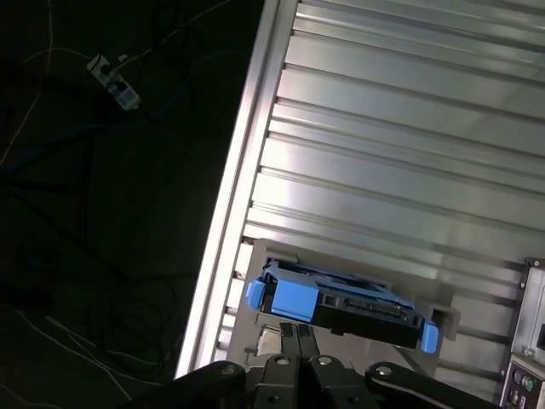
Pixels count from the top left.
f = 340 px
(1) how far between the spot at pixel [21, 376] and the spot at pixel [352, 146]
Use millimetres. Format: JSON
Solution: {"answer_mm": 1511}
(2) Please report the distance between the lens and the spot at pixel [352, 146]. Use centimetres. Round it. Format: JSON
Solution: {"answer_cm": 37}
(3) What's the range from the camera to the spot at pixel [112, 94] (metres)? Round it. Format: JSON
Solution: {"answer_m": 1.22}
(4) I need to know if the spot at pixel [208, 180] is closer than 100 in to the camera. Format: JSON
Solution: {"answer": true}
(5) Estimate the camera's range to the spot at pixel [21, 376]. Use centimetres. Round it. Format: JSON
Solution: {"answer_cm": 124}
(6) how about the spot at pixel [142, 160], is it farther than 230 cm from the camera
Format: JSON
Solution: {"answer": false}
